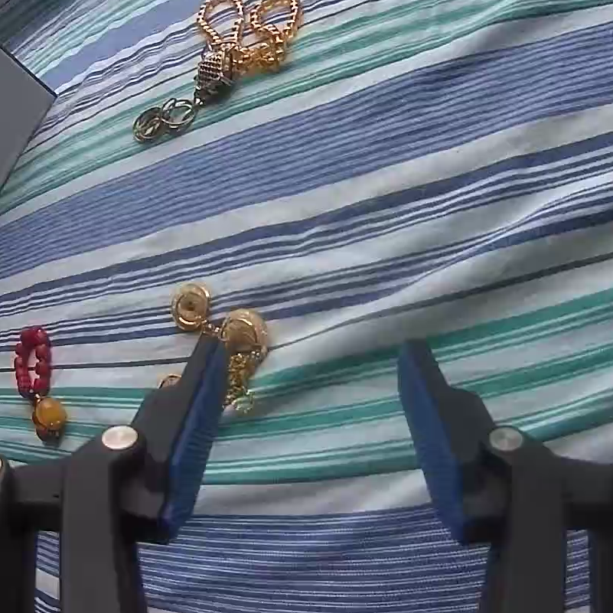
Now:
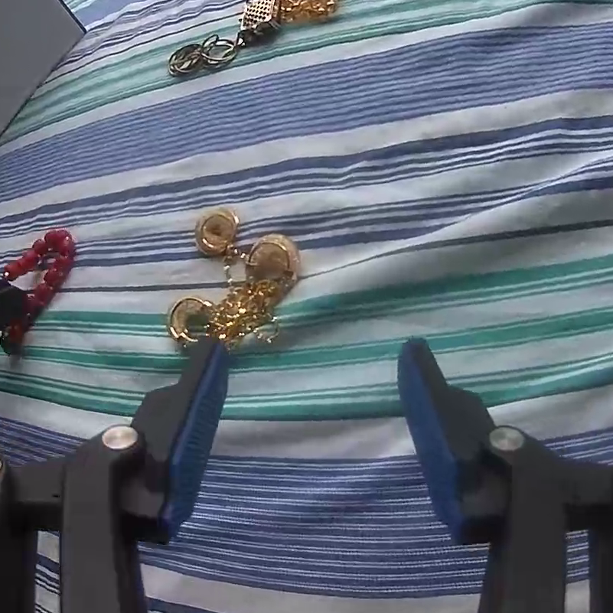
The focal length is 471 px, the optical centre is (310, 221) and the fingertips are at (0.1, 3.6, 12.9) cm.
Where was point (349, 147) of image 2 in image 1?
[306, 211]
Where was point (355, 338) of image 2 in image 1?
[323, 405]
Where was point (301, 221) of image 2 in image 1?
[266, 292]
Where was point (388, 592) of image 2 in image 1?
out of view
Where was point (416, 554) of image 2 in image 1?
[398, 594]
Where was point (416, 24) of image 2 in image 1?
[366, 64]
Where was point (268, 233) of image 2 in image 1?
[236, 307]
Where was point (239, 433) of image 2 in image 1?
[227, 496]
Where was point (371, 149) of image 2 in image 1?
[327, 211]
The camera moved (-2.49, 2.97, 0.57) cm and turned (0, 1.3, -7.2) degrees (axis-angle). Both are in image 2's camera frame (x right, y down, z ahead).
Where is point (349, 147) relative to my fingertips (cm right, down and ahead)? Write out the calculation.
Match in image 1: (306, 211)
Lens distortion: small
Without the rotation = (306, 211) rotated by (0, -1.3, 7.2) degrees = (297, 210)
Disparity in y = 210 − 147 = 63 px
Pixels from centre = 210 − 221 = -11 px
Depth = (focal length × move down − pixels from centre × move ahead) ÷ disparity = (471 × 2.97 − (-11) × 0.57) ÷ 63 = (1398.87 − (-6.27)) ÷ 63 = 1405.14 ÷ 63 = 22.3 cm
Right of the camera = (x − centre x) × depth ÷ focal length = (349 − 310) × 22.3 ÷ 471 = 1.8 cm
Down from the camera = (y − centre y) × depth ÷ focal length = (147 − 221) × 22.3 ÷ 471 = -3.5 cm
From the fingertips = (right, down, depth) − fingertips = (1.8, -3.5, 22.3) − (0.1, 3.6, 12.9) = (1.7, -7.1, 9.4) cm
Between the fingers? no
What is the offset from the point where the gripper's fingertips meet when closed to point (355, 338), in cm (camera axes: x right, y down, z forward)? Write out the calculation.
Match in image 1: (323, 405)
Lens distortion: too large to triangulate
Estimated depth ≈ 17.5 cm
Right of the camera ≈ 1.7 cm
Down from the camera ≈ 4.5 cm
From the fingertips = (right, down, depth) − fingertips = (1.7, 4.5, 17.5) − (0.1, 3.6, 12.9) = (1.6, 0.9, 4.6) cm
Between the fingers? no
